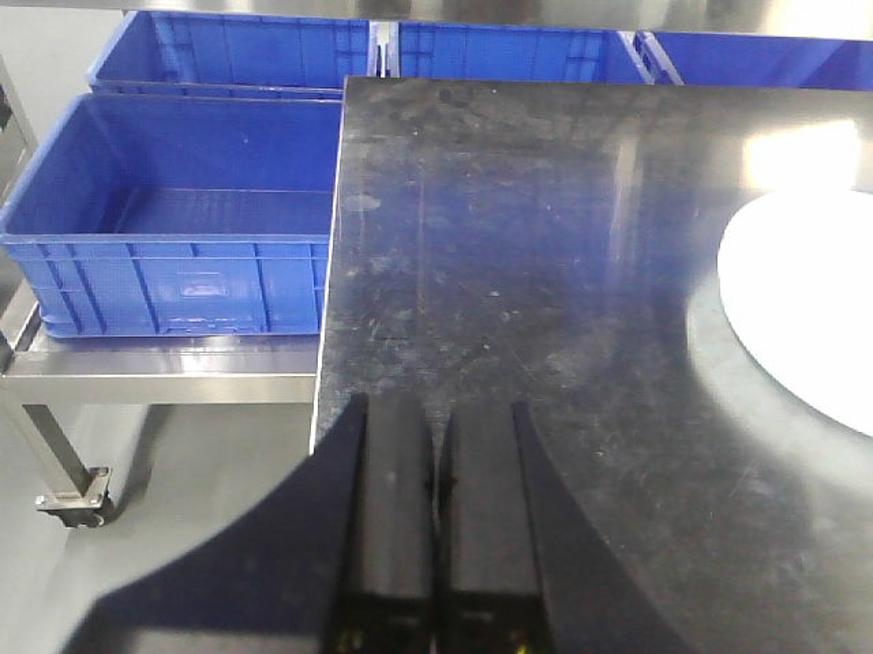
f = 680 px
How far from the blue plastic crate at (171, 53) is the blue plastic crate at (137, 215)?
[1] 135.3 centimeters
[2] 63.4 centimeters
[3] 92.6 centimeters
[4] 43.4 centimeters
4
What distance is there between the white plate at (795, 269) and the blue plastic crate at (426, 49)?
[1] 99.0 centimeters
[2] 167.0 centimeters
1
